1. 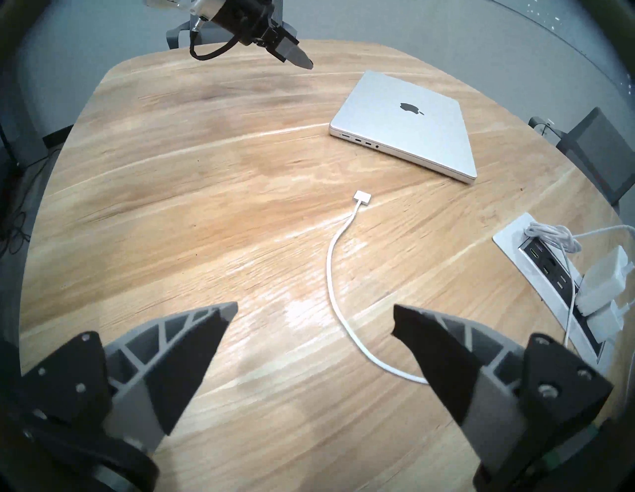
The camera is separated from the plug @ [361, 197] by 26.8 centimeters.
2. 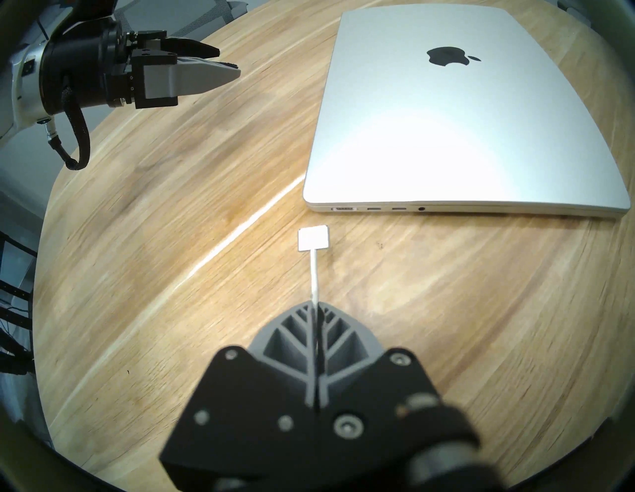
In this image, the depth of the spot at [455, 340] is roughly 11.3 centimeters.
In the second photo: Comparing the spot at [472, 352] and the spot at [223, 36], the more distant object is the spot at [223, 36].
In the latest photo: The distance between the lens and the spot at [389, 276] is 13.6 centimeters.
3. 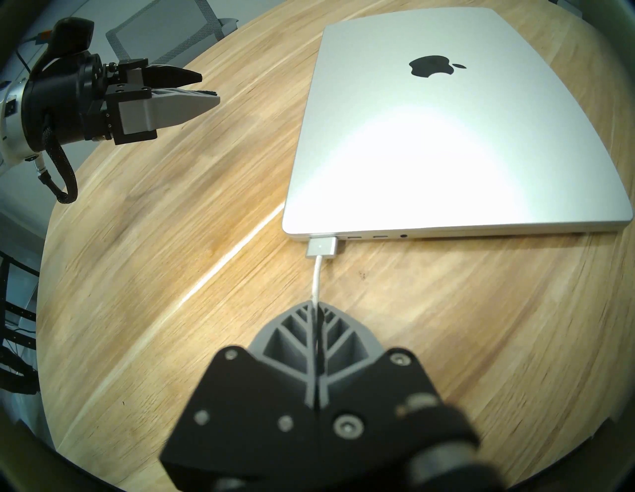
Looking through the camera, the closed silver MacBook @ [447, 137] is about 14.4 centimeters away.
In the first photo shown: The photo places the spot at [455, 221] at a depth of 27.6 centimeters.
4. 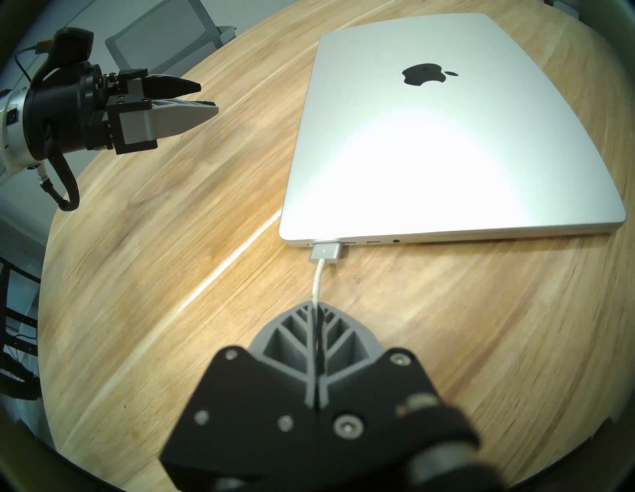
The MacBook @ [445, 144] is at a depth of 14.8 centimeters.
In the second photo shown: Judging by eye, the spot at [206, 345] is 14.8 centimeters from the camera.
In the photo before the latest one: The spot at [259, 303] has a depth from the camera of 15.2 centimeters.
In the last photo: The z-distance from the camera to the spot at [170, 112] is 17.0 centimeters.
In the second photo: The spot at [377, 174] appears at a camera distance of 14.8 centimeters.
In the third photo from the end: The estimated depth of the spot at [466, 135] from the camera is 14.2 centimeters.
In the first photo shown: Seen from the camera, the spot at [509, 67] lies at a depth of 163.4 centimeters.
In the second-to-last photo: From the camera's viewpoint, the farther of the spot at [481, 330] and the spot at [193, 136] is the spot at [193, 136].
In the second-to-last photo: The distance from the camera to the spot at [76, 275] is 24.1 centimeters.
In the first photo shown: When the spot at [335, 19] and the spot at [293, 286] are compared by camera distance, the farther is the spot at [335, 19].
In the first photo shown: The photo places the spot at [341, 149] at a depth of 32.7 centimeters.
